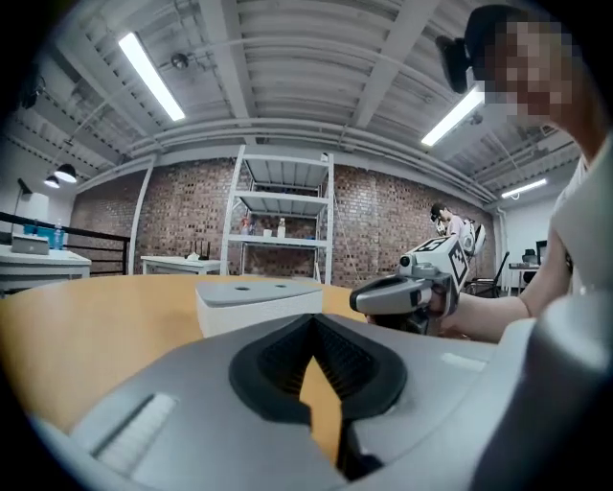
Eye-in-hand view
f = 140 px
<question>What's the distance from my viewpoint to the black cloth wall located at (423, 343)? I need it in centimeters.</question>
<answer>not found</answer>
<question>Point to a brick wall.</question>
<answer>(383, 222)</answer>
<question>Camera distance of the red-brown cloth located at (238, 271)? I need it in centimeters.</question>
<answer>can't see any red-brown cloth</answer>
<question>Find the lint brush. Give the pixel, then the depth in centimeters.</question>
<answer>not in this picture</answer>
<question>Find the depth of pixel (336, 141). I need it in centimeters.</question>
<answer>190</answer>
